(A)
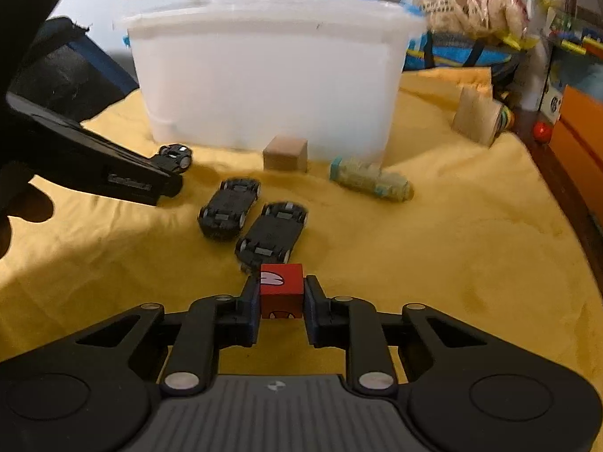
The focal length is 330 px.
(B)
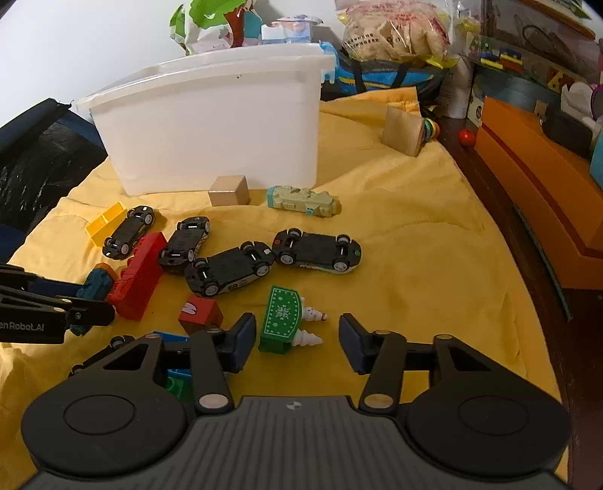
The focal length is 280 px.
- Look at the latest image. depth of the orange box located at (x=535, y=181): 23.9cm
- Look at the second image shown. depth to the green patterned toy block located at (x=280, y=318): 15.3cm
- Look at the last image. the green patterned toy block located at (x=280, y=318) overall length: 3.9cm
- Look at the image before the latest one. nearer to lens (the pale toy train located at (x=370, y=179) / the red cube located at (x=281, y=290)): the red cube
